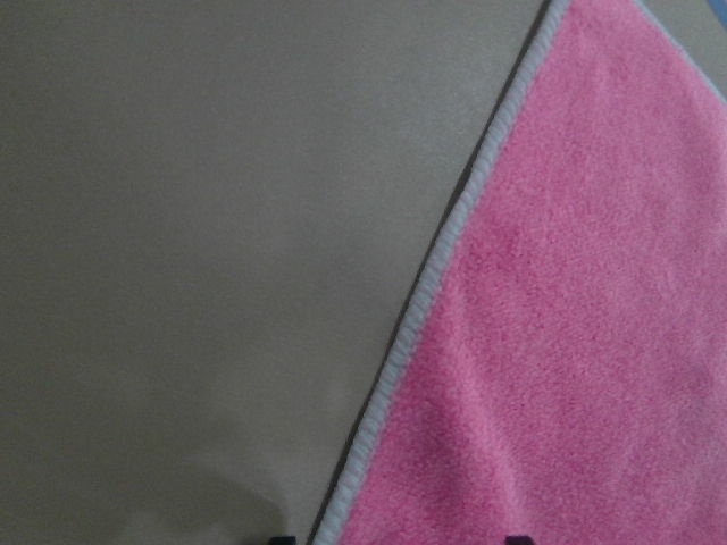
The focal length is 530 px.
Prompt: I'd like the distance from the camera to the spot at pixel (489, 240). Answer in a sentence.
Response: Measured from the camera, the spot at pixel (489, 240) is 18.9 cm away.

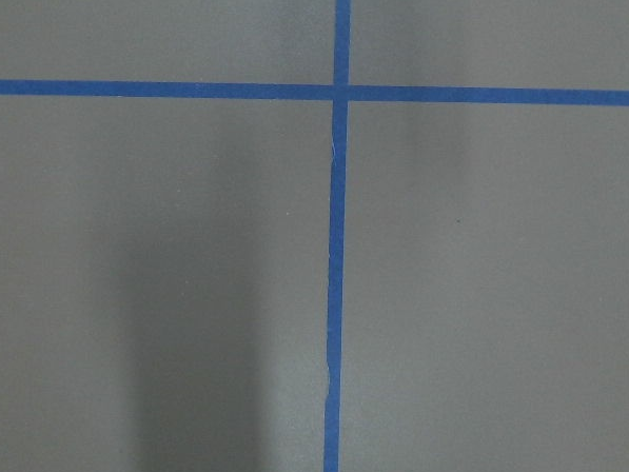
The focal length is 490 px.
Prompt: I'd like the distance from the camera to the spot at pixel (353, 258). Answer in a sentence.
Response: Measured from the camera, the spot at pixel (353, 258) is 33.5 cm away.

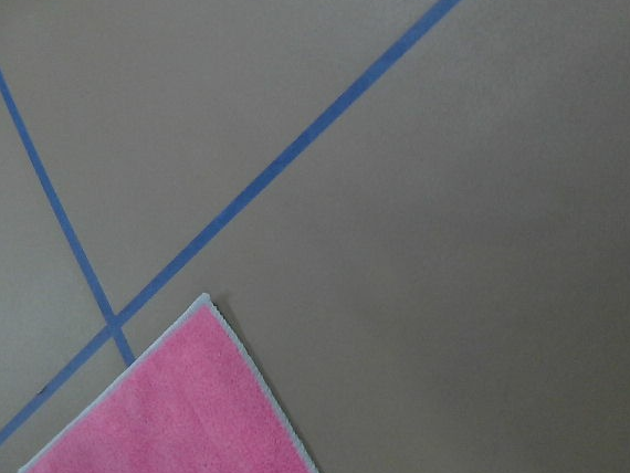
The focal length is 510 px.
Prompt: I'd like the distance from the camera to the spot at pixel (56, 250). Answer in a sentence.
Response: Measured from the camera, the spot at pixel (56, 250) is 41.0 cm away.

